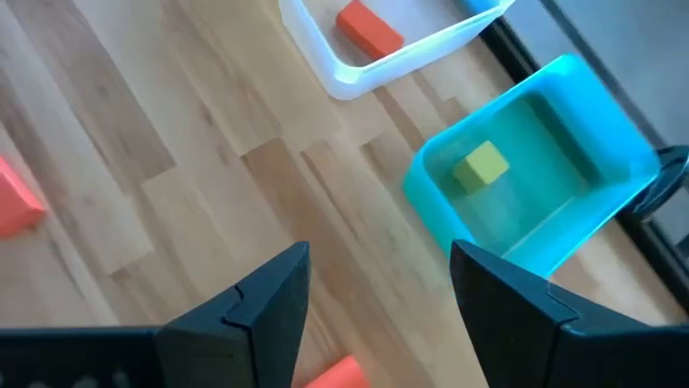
Which sits nearest the claw tips: the red block @ x=23, y=210 or the yellow-green block @ x=481, y=167?
Answer:
Checking the red block @ x=23, y=210 against the yellow-green block @ x=481, y=167, the one nearer my gripper is the yellow-green block.
